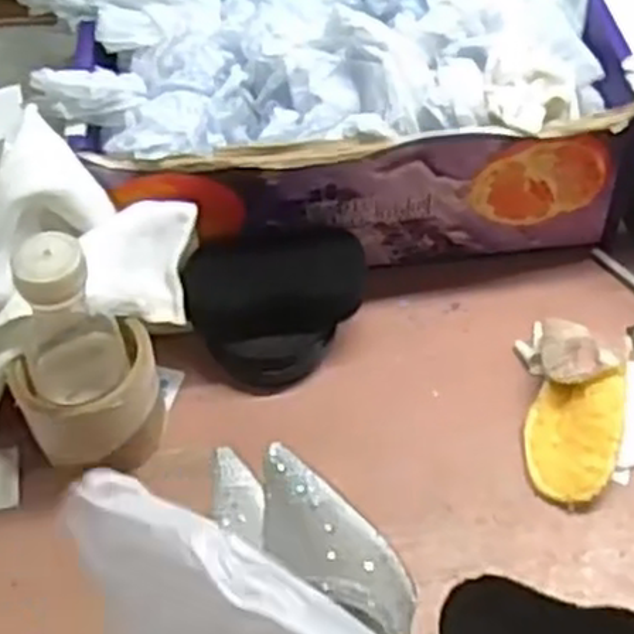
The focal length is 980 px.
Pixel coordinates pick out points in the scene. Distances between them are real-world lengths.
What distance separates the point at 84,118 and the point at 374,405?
0.919ft

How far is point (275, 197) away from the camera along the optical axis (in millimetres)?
695

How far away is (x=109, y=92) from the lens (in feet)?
2.174

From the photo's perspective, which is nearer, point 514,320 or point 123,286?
point 123,286

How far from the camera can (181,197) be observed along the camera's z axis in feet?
2.175

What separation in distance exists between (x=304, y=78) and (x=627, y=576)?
1.272 feet

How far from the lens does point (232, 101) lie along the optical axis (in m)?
0.711

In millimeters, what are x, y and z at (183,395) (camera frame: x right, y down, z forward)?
(-95, 55, 710)

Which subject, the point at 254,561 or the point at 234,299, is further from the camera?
the point at 234,299

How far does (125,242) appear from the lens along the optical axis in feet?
2.127

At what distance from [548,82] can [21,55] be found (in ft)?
1.460

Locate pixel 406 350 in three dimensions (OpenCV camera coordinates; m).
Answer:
(0.065, 0.024, 0.719)

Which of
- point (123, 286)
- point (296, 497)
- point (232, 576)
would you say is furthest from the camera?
point (123, 286)

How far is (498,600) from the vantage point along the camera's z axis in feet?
1.878

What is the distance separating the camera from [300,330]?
2.301ft

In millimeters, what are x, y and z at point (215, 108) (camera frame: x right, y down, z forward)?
(-72, -149, 693)

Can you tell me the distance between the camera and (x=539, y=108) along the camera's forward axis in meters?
0.654

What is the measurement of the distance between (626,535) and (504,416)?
10.8cm

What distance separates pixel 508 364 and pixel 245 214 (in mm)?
215

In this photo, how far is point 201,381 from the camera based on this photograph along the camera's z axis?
715 mm

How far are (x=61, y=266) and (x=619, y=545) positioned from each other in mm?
374

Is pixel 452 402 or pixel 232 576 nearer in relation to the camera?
pixel 232 576

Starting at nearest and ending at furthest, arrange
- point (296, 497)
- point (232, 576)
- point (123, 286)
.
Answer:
1. point (232, 576)
2. point (296, 497)
3. point (123, 286)
